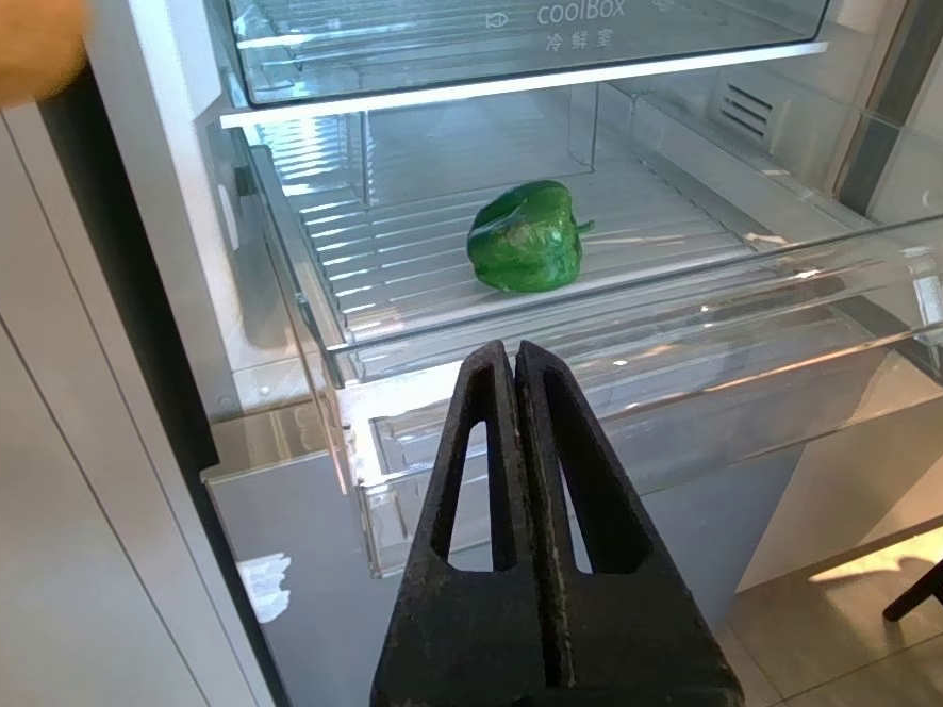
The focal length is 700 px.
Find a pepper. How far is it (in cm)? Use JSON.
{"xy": [525, 232], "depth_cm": 50.5}
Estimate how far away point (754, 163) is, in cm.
62.4
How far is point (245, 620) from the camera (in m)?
0.761
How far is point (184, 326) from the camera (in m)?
0.487
